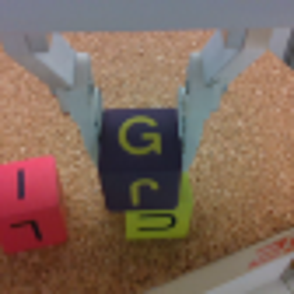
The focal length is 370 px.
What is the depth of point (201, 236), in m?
0.209
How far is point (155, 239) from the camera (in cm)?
20.7
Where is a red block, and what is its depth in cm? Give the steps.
Position in the image: (33, 215)
Edges: (33, 159), (33, 246)
Apparent span = 246 − 159 = 87 px
Real span ≈ 4.6 cm
Depth = focal length × real span / apparent span = 370 × 4.6 / 87 = 19.6 cm
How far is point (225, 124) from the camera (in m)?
0.272
